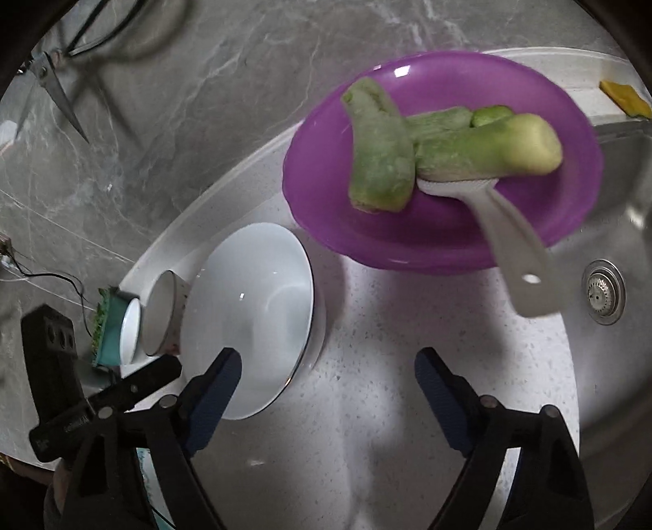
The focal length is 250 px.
The image puts the spot at x=423, y=290 at a depth of 17.2 centimetres.
Ranking the spot at x=236, y=281 and the spot at x=227, y=357 by depth, the farther comes out as the spot at x=236, y=281.
The scene depth at the spot at x=527, y=346 is 12.0 centimetres.
